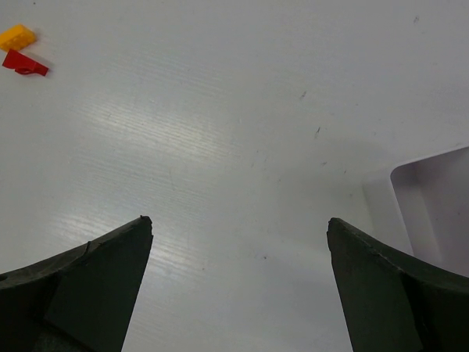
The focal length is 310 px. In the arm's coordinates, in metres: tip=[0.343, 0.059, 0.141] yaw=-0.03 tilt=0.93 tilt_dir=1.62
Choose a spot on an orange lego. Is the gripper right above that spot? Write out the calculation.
Orange lego: at (18, 37)
Spot straight below the gripper: (261, 214)
Gap right in the image: about -0.235 m
Gap up in the image: about 0.172 m
Image right, in the arm's axes = (cos(yaw), sin(yaw)) = (cos(-0.03), sin(-0.03)) = (1.000, -0.030)
Image up, in the arm's axes = (-sin(yaw), cos(yaw)) = (0.030, 1.000)
Move = gap right * image right + gap up * image up = -0.235 * (1.000, -0.030) + 0.172 * (0.030, 1.000) = (-0.230, 0.179) m
Goal = tip + move = (0.343, 0.059) + (-0.230, 0.179) = (0.113, 0.238) m
Distance to move = sqrt((-0.230)^2 + 0.179^2) = 0.291 m
Lined up (within 0.02 m)? 0.291 >= 0.02, so no
